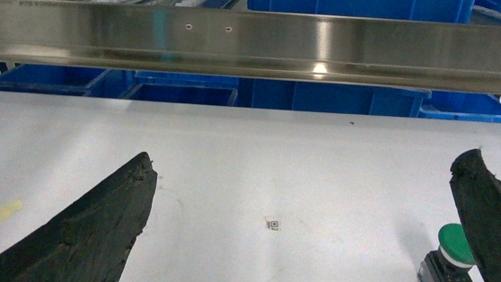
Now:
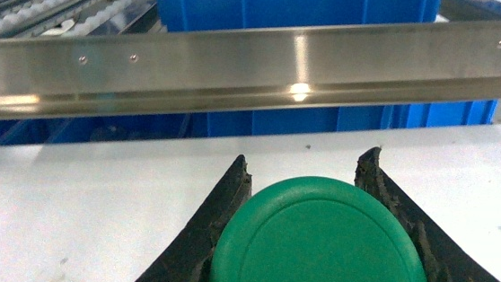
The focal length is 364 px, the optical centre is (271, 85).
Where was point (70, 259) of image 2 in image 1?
[165, 177]
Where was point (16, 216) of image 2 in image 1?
[119, 146]
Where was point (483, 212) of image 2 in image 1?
hidden
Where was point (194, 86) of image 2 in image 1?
[271, 57]
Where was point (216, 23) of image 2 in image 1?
[294, 10]
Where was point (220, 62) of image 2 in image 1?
[296, 39]
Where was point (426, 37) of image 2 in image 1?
[460, 34]
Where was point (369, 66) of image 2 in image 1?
[411, 55]
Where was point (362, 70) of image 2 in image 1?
[405, 57]
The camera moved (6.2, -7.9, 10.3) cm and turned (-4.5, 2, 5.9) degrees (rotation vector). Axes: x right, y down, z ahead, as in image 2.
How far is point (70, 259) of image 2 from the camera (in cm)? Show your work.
Same point in image 1: (165, 177)
Lens distortion: small
Corrected for the turn = (165, 177) rotated by (4.5, -2, -5.9) degrees = (162, 159)
Shift in y = 159 − 259 = -100 px
Pixels from centre = 159 − 85 = 74 px
Depth = (focal length × move down − pixels from centre × move ahead) ÷ shift = (364 × (-7.9) − 74 × 10.3) ÷ (-100) = (-2875.6 − 762.2) ÷ (-100) = -3637.8 ÷ (-100) = 36.4 cm
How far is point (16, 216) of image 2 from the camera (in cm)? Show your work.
Same point in image 1: (119, 146)
Lens distortion: small
Corrected for the turn = (119, 146) rotated by (4.5, -2, -5.9) degrees = (111, 134)
Shift in x = 111 − 16 = 95 px
Pixels from centre = 111 − 271 = -160 px
Depth = (focal length × move right − pixels from centre × move ahead) ÷ shift = (364 × 6.2 − (-160) × 10.3) ÷ 95 = (2256.8 − (-1648)) ÷ 95 = 3904.8 ÷ 95 = 41.1 cm
